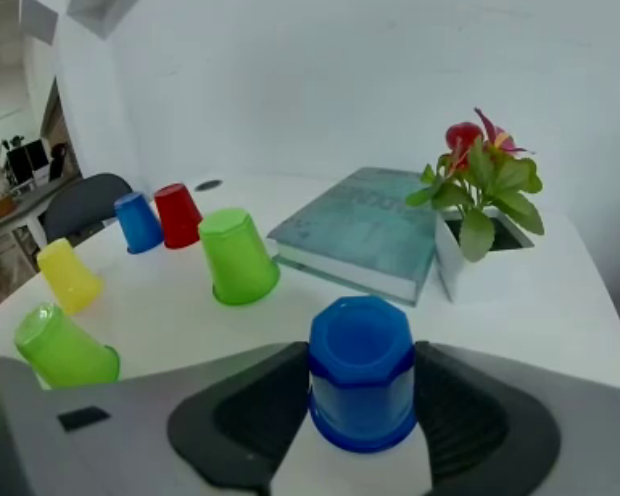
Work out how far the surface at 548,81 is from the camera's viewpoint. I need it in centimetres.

18.0 cm

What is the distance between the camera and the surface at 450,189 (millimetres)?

156 mm

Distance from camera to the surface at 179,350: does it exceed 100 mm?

yes

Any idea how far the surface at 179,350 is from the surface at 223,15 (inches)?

23.9 in

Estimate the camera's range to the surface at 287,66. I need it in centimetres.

38.8 cm

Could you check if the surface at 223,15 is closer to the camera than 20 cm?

no

